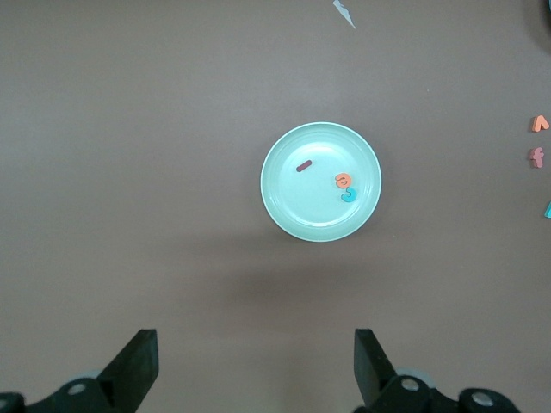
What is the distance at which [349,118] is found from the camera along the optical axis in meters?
0.554

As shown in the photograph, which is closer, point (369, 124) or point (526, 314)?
point (369, 124)

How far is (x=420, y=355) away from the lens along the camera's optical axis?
614 millimetres

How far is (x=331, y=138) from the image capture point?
548 millimetres

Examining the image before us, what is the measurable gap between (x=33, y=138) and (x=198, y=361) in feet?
1.639

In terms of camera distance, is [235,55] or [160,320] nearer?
[235,55]

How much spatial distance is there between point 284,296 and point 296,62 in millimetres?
404

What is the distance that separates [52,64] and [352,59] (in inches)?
19.69

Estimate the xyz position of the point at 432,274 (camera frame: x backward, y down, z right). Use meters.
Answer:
(-0.590, 0.115, 0.275)

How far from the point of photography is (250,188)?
57.7 centimetres

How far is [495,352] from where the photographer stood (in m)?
0.609

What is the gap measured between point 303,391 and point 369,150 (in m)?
0.463

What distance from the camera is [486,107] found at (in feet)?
1.787

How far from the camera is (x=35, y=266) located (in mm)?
612

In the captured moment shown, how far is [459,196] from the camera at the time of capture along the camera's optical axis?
0.568 meters

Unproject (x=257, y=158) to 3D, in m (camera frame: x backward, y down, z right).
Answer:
(-0.569, -0.088, -0.035)
